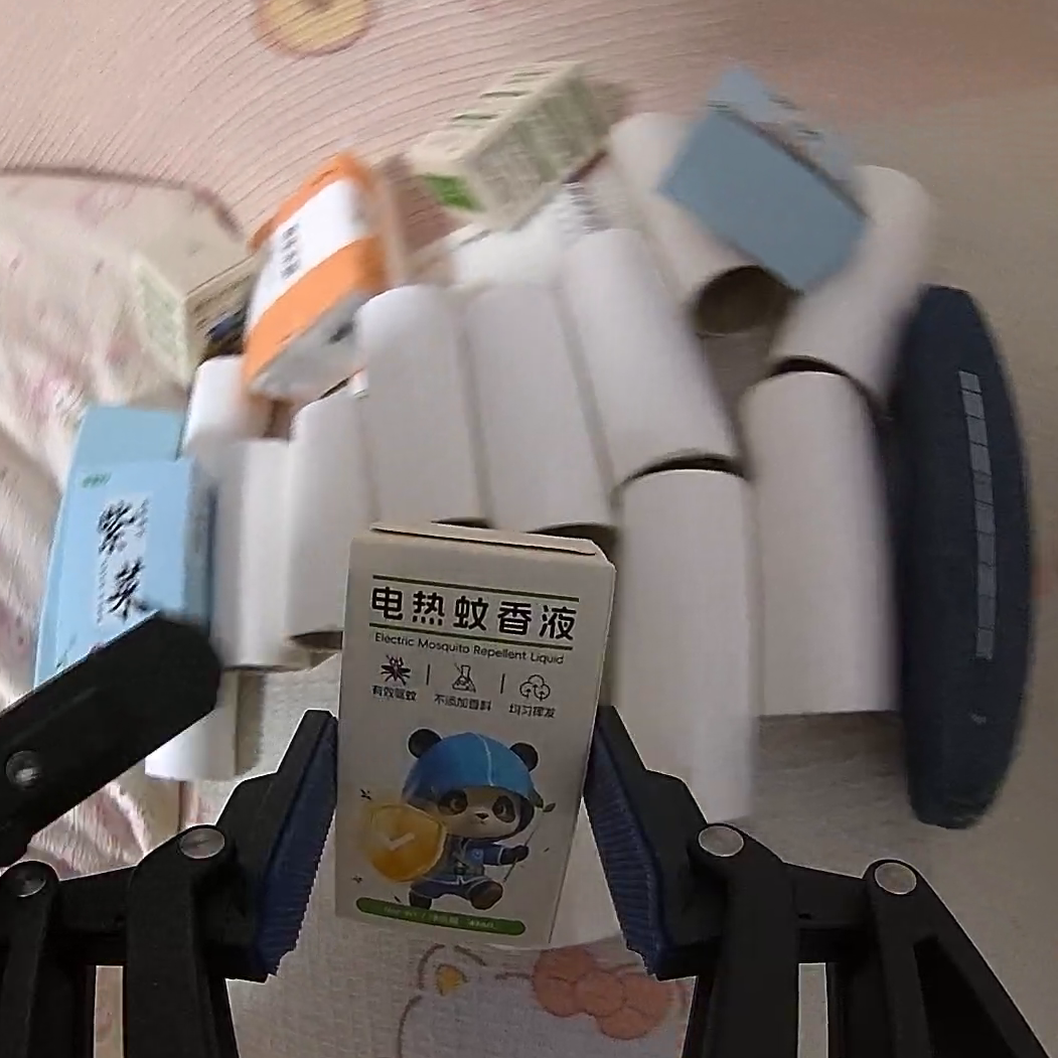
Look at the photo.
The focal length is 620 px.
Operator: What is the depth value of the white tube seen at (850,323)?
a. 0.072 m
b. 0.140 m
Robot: b.
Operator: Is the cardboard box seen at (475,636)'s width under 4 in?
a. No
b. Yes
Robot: b.
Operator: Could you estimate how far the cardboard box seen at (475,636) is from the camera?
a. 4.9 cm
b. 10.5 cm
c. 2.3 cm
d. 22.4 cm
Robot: b.
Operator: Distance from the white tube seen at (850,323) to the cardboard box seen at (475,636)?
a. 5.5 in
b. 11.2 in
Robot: a.
